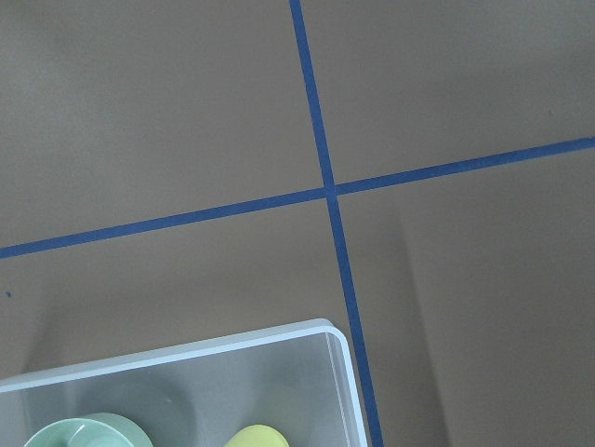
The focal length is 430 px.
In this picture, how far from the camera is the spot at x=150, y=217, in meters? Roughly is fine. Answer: About 0.41 m from the camera.
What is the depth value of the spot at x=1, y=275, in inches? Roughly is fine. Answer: 16 in.
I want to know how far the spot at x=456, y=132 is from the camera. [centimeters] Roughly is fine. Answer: About 39 cm.
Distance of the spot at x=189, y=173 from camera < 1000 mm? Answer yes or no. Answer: yes
